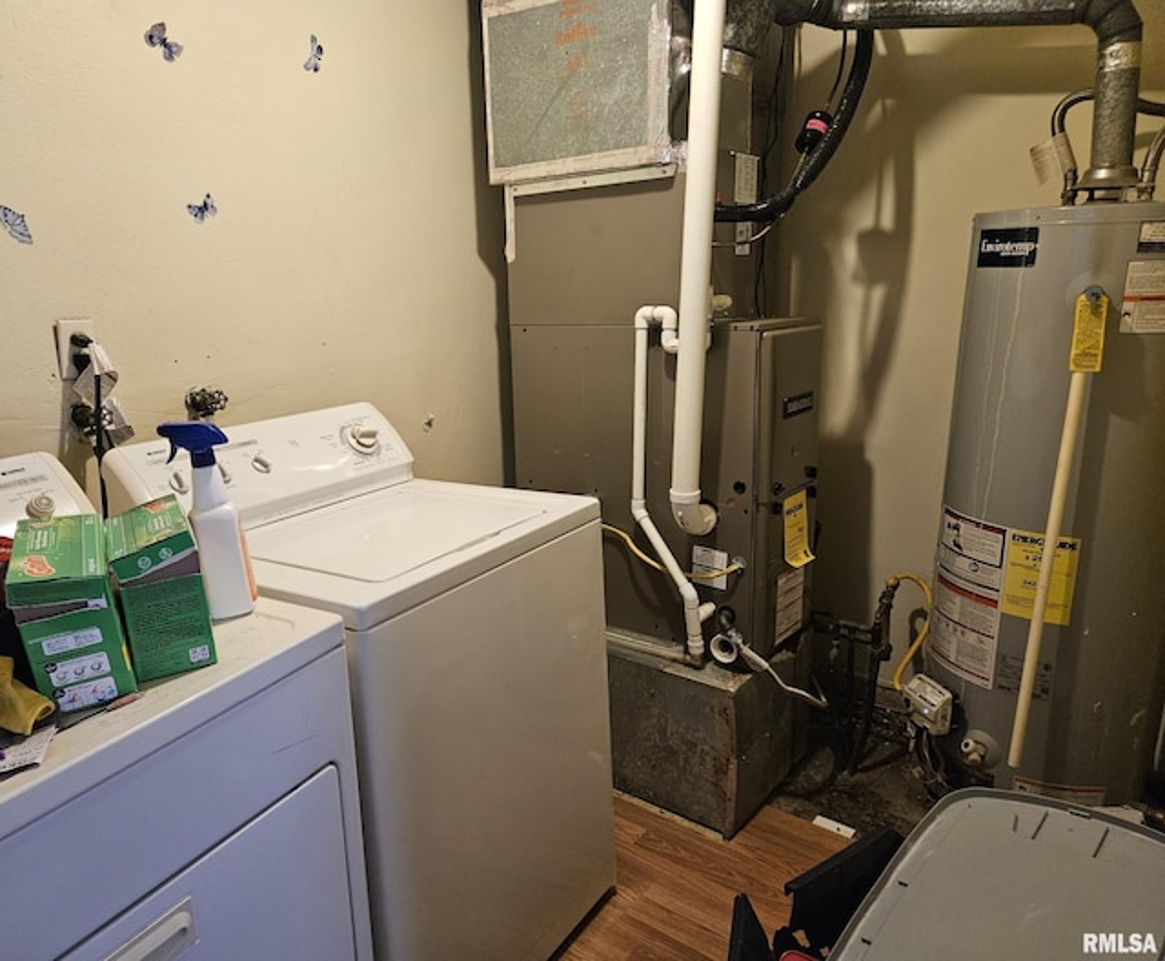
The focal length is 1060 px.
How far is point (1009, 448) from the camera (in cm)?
202.7
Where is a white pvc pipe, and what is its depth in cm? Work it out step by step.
Location: (1047, 561)
Endpoints: (1011, 765), (1080, 372)
Size in pixels = √((1080 − 1011)² + (765 − 372)²) = 399 px
Actual size ≈ 71.0 cm
Depth = focal length × actual size / size in pixels = 1060 × 71.0 / 399 = 188.6 cm
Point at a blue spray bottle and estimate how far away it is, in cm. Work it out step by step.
Location: (213, 521)
Endpoints: (190, 421), (237, 616)
Size in pixels = √((237 − 190)² + (616 − 421)²) = 201 px
Actual size ≈ 26.9 cm
Depth = focal length × actual size / size in pixels = 1060 × 26.9 / 201 = 141.9 cm
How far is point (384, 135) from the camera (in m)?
2.224
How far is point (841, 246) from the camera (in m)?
2.543
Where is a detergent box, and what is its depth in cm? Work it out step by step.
Location: (161, 588)
Endpoints: (142, 505), (177, 672)
Size in pixels = √((177 − 142)² + (672 − 505)²) = 171 px
Actual size ≈ 20.8 cm
Depth = focal length × actual size / size in pixels = 1060 × 20.8 / 171 = 128.9 cm
